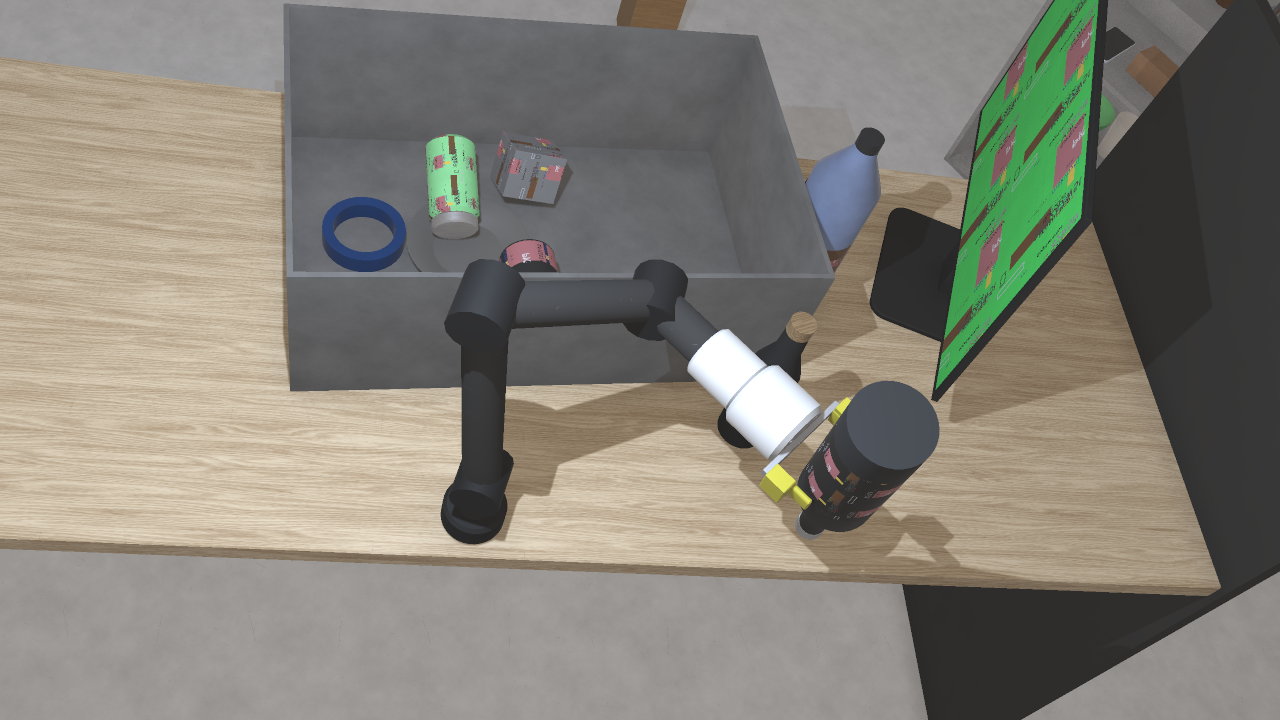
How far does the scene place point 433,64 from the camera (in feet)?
4.759

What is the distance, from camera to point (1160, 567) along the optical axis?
4.801ft

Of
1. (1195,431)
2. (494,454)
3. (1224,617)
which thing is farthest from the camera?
(1224,617)

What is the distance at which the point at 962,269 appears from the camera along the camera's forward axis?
1499mm

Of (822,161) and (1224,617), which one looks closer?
(822,161)

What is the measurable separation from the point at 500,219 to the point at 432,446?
345mm

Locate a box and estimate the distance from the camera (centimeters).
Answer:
(528, 168), 148.0 centimeters

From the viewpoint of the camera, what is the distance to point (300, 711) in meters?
1.926

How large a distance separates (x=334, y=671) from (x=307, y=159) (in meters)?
0.937

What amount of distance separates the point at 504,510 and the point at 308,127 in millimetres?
607

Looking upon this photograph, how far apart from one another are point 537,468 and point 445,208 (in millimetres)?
352

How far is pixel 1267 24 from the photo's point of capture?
146.8cm

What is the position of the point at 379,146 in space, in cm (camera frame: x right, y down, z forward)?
(-35.2, -28.8, 154.1)

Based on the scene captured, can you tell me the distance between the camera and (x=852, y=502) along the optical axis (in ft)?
3.239

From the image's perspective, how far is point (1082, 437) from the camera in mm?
1552

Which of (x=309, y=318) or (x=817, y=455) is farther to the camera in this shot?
(x=309, y=318)

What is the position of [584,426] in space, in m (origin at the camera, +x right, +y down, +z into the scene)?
(-0.067, 0.080, 1.379)

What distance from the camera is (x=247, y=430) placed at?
127.4cm
